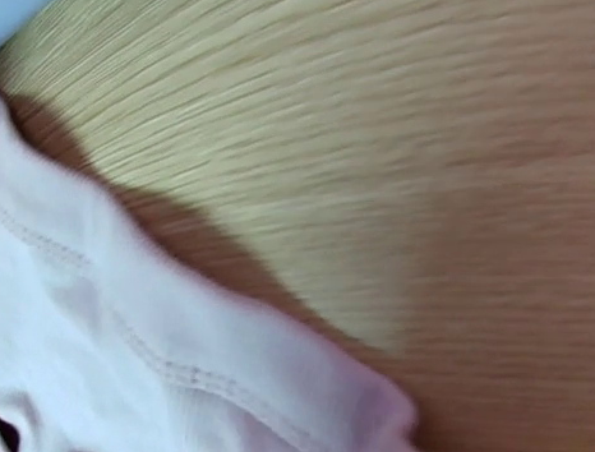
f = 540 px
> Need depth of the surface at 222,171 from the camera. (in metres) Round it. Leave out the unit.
0.10
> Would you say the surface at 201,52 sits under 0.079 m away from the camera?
no
